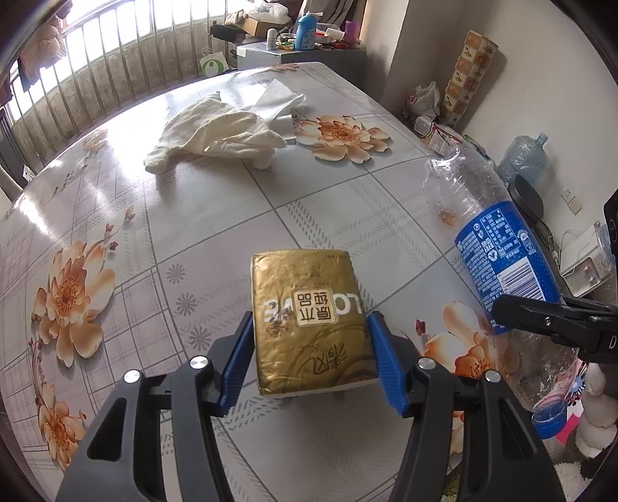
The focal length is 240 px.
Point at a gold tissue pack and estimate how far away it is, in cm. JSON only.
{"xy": [312, 337], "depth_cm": 9.6}
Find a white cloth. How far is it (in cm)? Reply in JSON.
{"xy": [209, 128], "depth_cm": 17.6}
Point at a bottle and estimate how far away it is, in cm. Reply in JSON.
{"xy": [503, 256], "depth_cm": 11.4}
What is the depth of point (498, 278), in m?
0.12
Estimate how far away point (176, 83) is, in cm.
133.9
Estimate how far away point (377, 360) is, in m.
0.10
